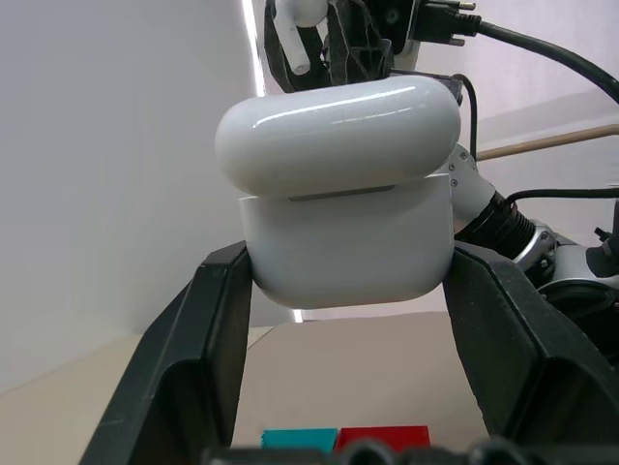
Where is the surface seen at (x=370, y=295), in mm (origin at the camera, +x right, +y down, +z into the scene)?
(14, 15, 90)

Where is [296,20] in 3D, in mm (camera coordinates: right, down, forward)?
(-7, -106, 188)

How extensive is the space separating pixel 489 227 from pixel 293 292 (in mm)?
237

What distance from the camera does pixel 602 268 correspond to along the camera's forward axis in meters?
0.260

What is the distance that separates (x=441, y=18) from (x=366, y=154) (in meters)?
0.158

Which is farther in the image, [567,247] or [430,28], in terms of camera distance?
[567,247]

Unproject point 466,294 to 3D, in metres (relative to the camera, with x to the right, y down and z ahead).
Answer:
(0.034, 0.013, 0.082)

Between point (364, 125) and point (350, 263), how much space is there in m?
0.032

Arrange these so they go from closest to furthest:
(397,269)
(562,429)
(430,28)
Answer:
1. (562,429)
2. (397,269)
3. (430,28)

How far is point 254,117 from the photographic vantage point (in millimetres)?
72

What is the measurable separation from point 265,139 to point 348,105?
0.017 meters

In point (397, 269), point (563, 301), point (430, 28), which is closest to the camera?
point (397, 269)

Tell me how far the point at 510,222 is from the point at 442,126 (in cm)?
24.6

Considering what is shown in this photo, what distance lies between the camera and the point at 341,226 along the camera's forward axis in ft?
0.284

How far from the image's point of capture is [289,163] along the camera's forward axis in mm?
72

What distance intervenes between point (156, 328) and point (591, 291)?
28.6 centimetres

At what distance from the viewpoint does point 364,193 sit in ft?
0.276

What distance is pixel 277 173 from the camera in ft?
0.241

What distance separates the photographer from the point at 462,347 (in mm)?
84

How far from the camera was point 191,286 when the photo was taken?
0.073m

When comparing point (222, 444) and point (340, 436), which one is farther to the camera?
point (340, 436)

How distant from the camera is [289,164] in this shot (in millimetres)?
72
